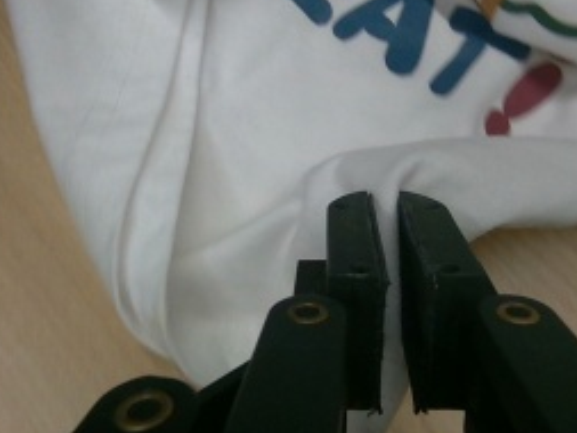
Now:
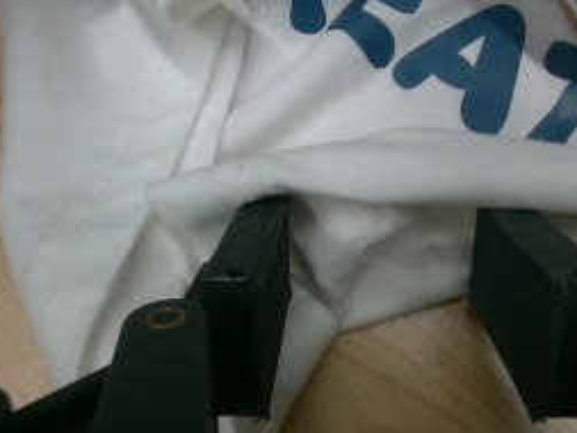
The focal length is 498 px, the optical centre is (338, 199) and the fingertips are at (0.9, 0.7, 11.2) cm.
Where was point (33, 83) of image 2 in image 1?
[37, 17]
